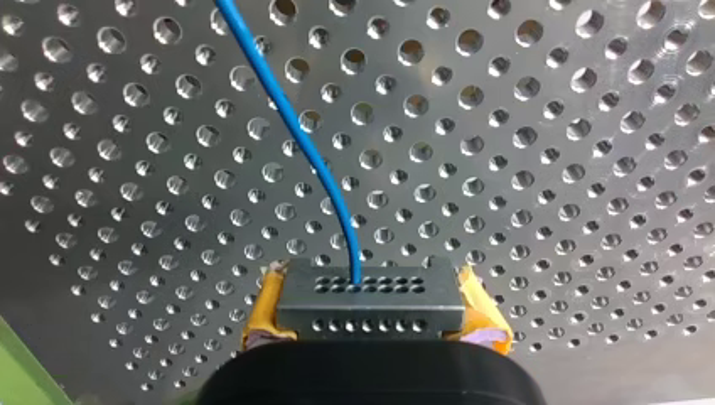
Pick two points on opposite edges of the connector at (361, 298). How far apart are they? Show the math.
Physical size ≈ 4.0 cm
Edges: (280, 299), (460, 297)
Apparent size = √((460 − 280)² + (299 − 297)²) = 180 px
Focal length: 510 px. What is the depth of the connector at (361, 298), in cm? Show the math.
Depth = focal length × physical size ÷ apparent size = 510 × 4.0 ÷ 180 = 11.3 cm
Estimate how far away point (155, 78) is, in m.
0.182
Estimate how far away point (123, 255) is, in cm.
23.4
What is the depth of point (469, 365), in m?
0.080
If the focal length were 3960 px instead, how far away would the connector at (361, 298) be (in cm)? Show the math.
Depth = focal length × physical size ÷ apparent size = 3960 × 4.0 ÷ 180 = 88.0 cm
